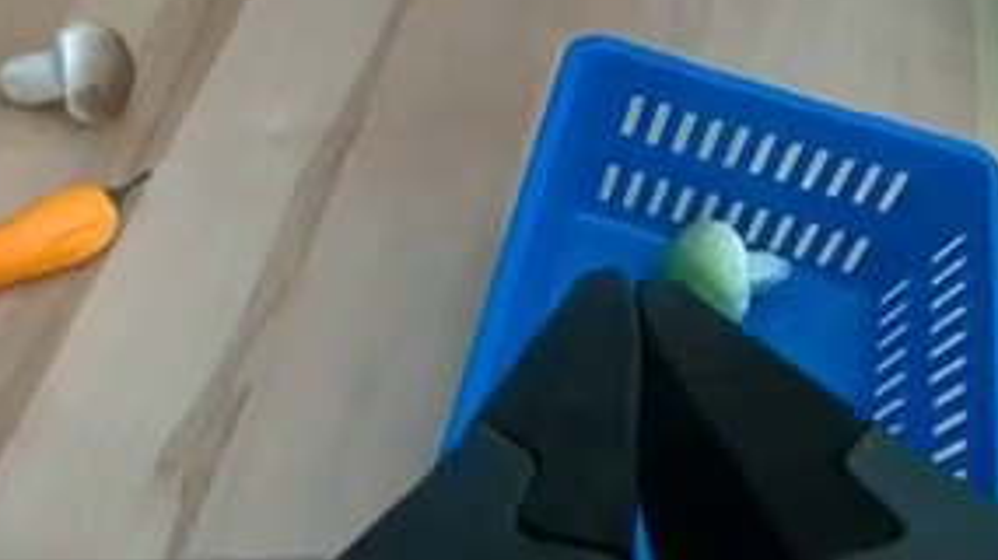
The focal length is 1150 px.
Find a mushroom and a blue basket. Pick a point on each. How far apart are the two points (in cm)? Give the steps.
Mushroom: pixel (78, 75), depth ≈ 30.0 cm
Blue basket: pixel (677, 145), depth ≈ 29.9 cm
Gap across the image ≈ 15.8 cm
Depth gap = 30.0 - 29.9 = 0.1 cm
Straight-line distance = √(gap across the image² + depth gap²) = √(15.8² + 0.1²) = 15.8 cm
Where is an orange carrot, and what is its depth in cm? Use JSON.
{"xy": [64, 229], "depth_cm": 28.3}
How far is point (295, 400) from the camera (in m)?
0.277
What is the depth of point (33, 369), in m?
0.272
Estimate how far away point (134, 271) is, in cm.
29.1
